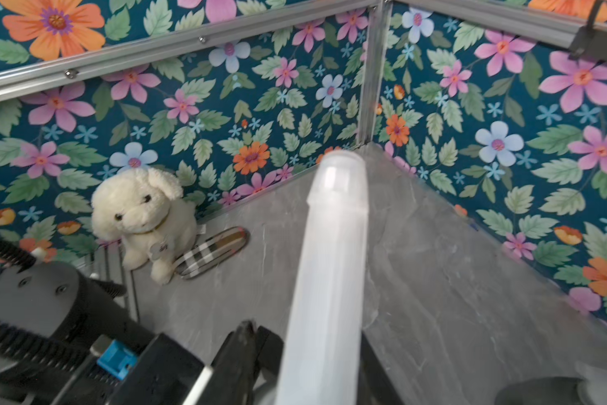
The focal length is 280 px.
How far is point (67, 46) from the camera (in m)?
0.42
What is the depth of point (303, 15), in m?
0.57
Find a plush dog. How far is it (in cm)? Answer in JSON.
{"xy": [142, 212], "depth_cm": 49.7}
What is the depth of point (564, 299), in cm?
52.0
